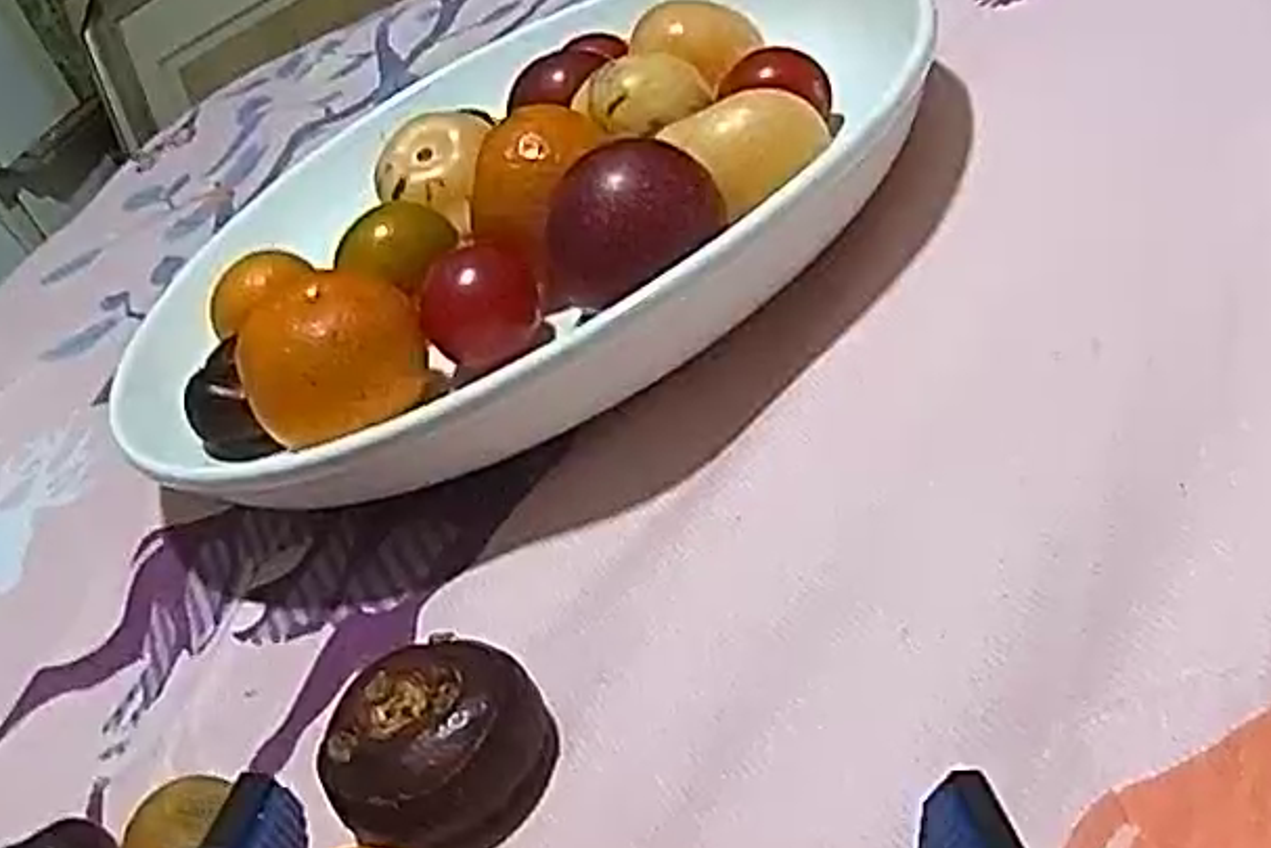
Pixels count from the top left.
Measuring sideways from the orange at [336, 344], which edge of the frame, left or right, could a ruler reach only in the longest distance?

right

To shift a digital zoom from framing the dark fruit at [637, 202] to framing the orange at [336, 344], which horizontal direction must the view pan in the image, right or left?

left

